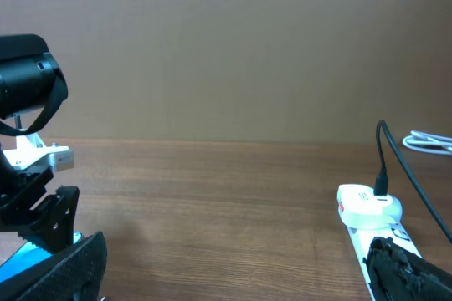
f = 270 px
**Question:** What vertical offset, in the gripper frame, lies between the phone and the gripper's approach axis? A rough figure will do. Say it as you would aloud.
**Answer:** Down: one hundred eighty-one millimetres.

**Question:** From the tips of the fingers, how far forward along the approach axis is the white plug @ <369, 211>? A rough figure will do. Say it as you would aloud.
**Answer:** One hundred ninety-six millimetres.

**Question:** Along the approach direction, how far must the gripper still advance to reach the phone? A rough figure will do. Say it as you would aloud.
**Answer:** One hundred seventy-one millimetres.

